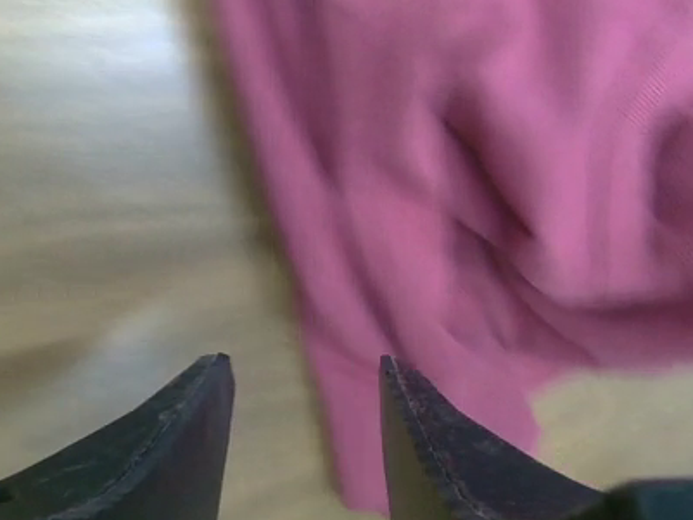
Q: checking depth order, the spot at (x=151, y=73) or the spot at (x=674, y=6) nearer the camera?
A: the spot at (x=151, y=73)
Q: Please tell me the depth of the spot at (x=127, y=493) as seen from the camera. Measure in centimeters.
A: 7.4 cm
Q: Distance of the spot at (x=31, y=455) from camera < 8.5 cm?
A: no
